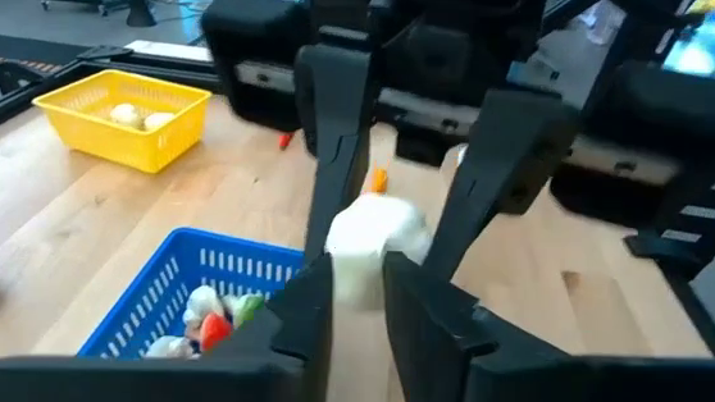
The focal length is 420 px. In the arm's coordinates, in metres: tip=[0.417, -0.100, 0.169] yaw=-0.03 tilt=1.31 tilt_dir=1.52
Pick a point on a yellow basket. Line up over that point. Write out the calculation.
Yellow basket: at (86, 136)
Going straight down, the gripper lands at: (353, 297)
Gap right in the image ≈ -0.247 m
Gap up in the image ≈ 0.320 m
Image right, in the arm's axes = (cos(yaw), sin(yaw)) = (cos(-0.03), sin(-0.03)) = (1.000, -0.030)
Image up, in the arm's axes = (-sin(yaw), cos(yaw)) = (0.030, 1.000)
Move = gap right × image right + gap up × image up = -0.247 × (1.000, -0.030) + 0.320 × (0.030, 1.000) = (-0.237, 0.327) m
New position = tip + move = (0.417, -0.100) + (-0.237, 0.327) = (0.180, 0.227) m
Distance to move = √((-0.237)² + 0.327²) = 0.404 m
Lined up before the move (within 0.02 m)? 0.404 ≥ 0.02, so no
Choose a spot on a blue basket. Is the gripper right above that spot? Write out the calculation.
Blue basket: at (245, 266)
Going straight down, the gripper lands at: (353, 297)
Gap right in the image ≈ -0.052 m
Gap up in the image ≈ 0.135 m
Image right, in the arm's axes = (cos(yaw), sin(yaw)) = (cos(-0.03), sin(-0.03)) = (1.000, -0.030)
Image up, in the arm's axes = (-sin(yaw), cos(yaw)) = (0.030, 1.000)
Move = gap right × image right + gap up × image up = -0.052 × (1.000, -0.030) + 0.135 × (0.030, 1.000) = (-0.048, 0.137) m
New position = tip + move = (0.417, -0.100) + (-0.048, 0.137) = (0.369, 0.037) m
Distance to move = √((-0.048)² + 0.137²) = 0.145 m
Lined up (within 0.02 m)? 0.145 ≥ 0.02, so no
